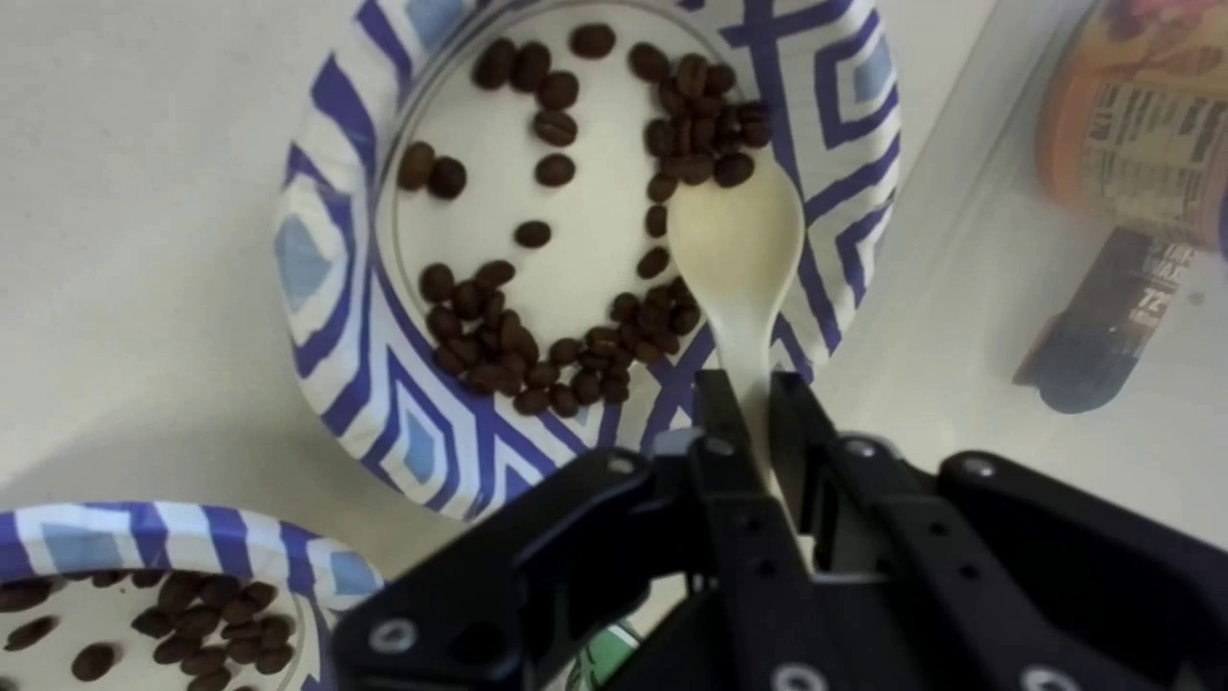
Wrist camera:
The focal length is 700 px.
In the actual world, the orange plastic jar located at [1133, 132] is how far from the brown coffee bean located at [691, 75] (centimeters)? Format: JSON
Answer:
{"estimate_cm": 14.8}
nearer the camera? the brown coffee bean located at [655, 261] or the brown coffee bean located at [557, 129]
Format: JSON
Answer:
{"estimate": "brown coffee bean located at [557, 129]"}
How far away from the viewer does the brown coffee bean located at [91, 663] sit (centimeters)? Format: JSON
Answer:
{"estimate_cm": 17.3}
